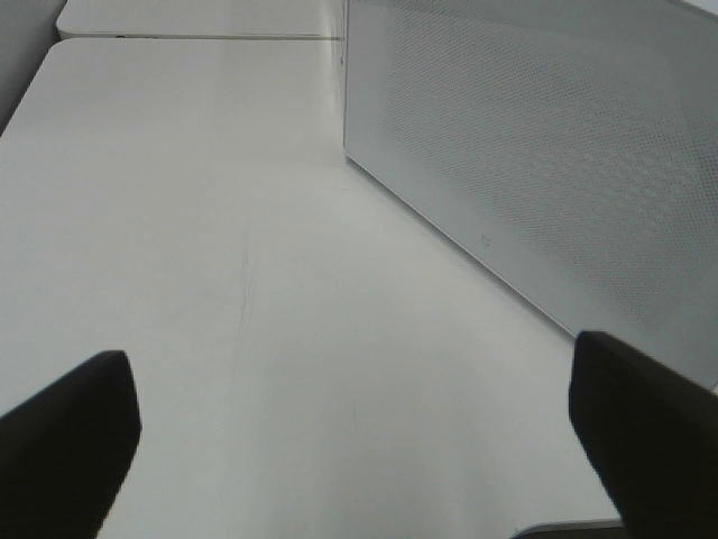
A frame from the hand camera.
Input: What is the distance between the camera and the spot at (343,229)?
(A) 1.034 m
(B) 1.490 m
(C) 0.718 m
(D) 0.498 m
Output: (D)
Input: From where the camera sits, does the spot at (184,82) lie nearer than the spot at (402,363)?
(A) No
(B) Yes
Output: (A)
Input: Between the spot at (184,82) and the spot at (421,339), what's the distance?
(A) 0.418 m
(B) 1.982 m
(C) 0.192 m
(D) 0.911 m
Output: (A)
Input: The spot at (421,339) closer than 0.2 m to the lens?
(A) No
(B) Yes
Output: (A)
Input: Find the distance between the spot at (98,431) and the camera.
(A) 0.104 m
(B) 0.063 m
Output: (A)
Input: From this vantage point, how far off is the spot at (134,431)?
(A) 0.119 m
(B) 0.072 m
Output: (A)
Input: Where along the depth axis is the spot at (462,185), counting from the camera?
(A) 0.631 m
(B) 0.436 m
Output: (B)
